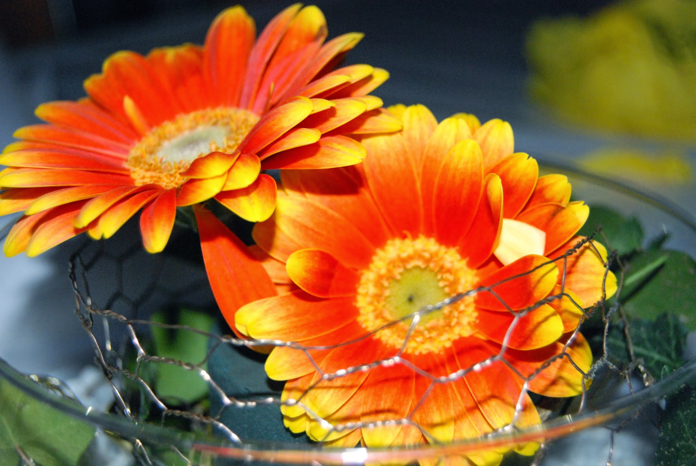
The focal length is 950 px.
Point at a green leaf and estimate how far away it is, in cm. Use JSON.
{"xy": [247, 386], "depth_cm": 22.9}
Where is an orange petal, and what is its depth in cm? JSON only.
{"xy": [229, 267], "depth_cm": 22.1}
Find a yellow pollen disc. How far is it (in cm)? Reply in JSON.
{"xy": [186, 143], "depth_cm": 24.8}
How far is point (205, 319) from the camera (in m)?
0.266
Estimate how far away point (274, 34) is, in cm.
24.9
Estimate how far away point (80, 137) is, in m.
0.244
